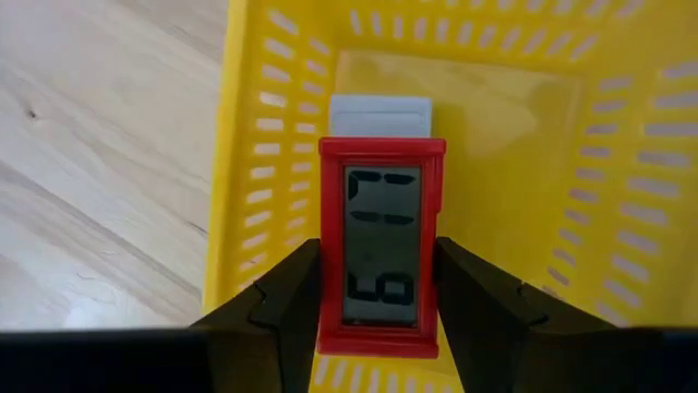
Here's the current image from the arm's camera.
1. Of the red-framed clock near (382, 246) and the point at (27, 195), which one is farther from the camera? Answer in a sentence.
The point at (27, 195) is farther.
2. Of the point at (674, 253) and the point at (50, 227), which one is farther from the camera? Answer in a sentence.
The point at (50, 227) is farther.
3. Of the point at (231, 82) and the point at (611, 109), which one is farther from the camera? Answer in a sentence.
The point at (611, 109) is farther.
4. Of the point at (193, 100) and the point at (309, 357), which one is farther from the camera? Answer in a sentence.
The point at (193, 100) is farther.
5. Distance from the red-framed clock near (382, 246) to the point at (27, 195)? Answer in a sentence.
I get 18.2 cm.
